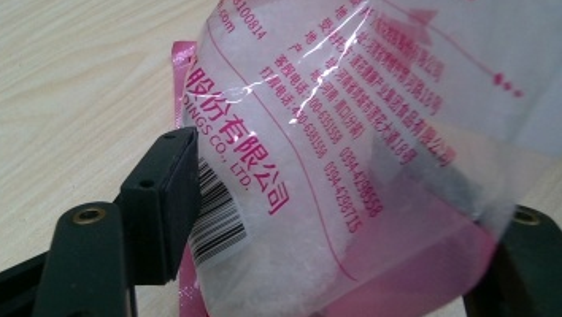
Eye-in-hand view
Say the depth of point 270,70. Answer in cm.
Its depth is about 9.0 cm.
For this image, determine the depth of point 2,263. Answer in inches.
Close to 4.7 in.
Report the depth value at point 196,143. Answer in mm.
I'd estimate 92 mm.
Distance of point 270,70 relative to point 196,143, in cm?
Approximately 2.8 cm.
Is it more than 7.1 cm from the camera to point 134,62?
Yep
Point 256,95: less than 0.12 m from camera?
Yep
